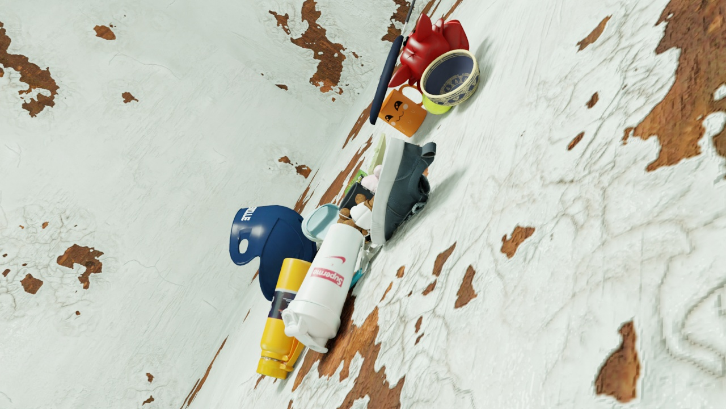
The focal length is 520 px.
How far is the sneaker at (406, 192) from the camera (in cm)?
85.7
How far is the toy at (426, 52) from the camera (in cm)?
107.2
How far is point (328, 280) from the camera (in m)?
0.873
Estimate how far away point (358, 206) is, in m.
1.071
